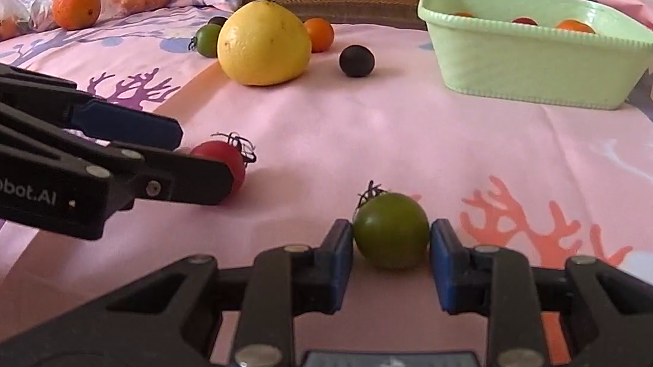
Query: Would choosing the orange at (77,5) be an error if the request was for whichever of the orange at (77,5) and the large yellow fruit at (262,43) is further left in the image?
A: yes
B: no
Result: B
Query: If every pixel's x is replaced by image width minus x, does the green tomato at (391,225) then sit to the left or right of the large yellow fruit at (262,43)?
A: left
B: right
Result: A
Query: Reading the image line by line, starting at the top like a page of text, which of the green tomato at (391,225) or the large yellow fruit at (262,43) comes later?
A: the large yellow fruit
B: the green tomato
Result: B
Query: Which border of the image, right or left, is nearer to the orange at (77,5)?
A: left
B: right
Result: A
Query: With only the camera's flash lighting them and equally reflective surfaces, which should I tell someone will look dimmer, the orange at (77,5) or the large yellow fruit at (262,43)?
A: the large yellow fruit
B: the orange
Result: B
